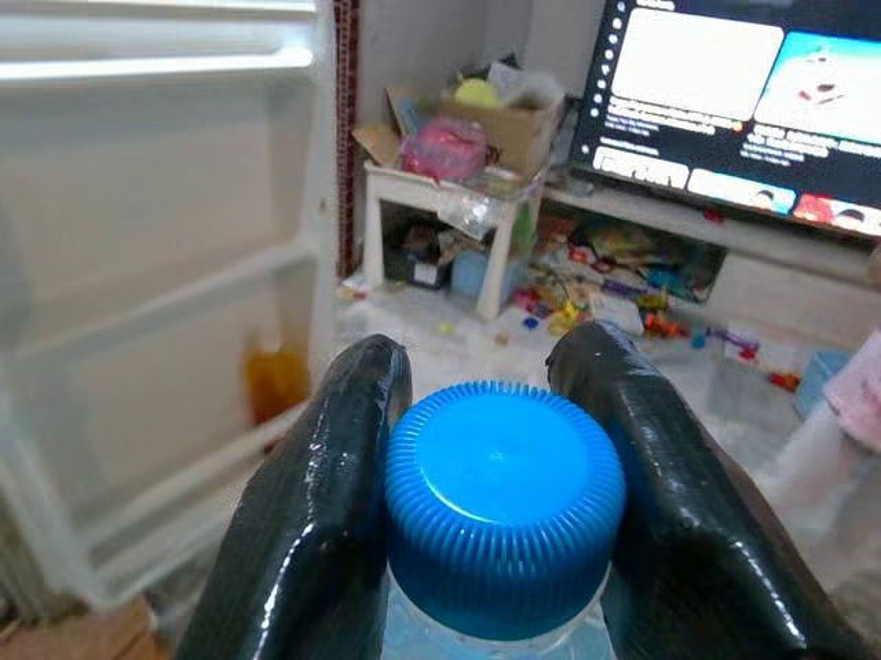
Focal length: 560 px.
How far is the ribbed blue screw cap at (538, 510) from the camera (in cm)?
6.4
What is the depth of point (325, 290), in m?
0.73
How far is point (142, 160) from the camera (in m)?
0.52
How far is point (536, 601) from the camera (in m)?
0.06
